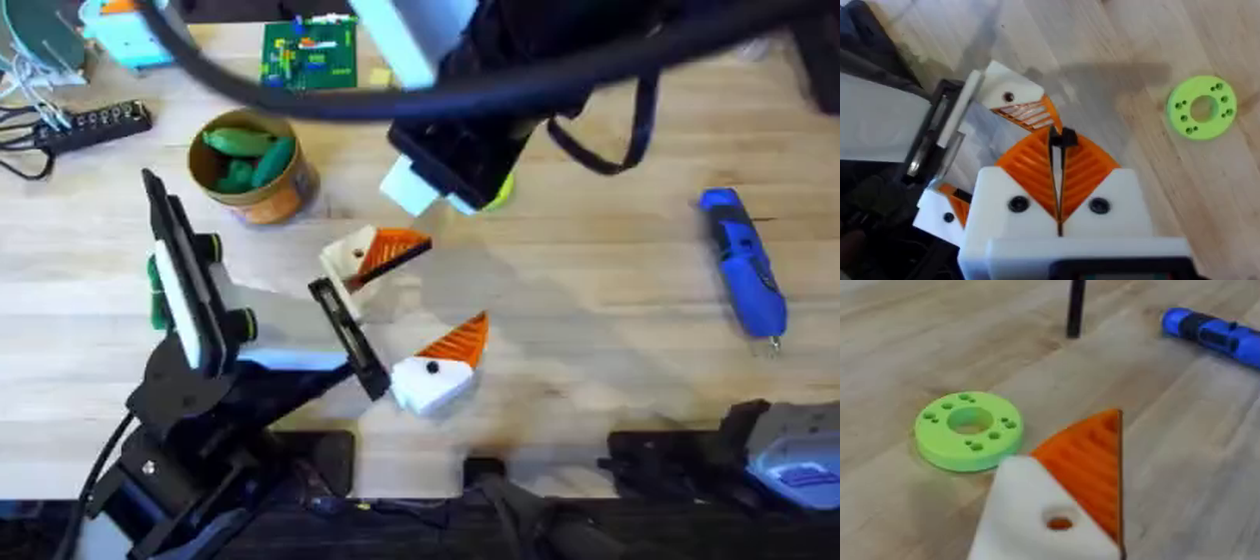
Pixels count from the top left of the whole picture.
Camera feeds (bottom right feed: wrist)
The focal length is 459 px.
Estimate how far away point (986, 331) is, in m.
0.552
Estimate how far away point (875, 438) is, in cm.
38.4
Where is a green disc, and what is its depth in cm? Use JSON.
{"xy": [970, 429], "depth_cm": 40.1}
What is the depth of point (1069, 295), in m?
0.663
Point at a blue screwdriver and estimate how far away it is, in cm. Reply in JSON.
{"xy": [1244, 343], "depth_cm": 55.6}
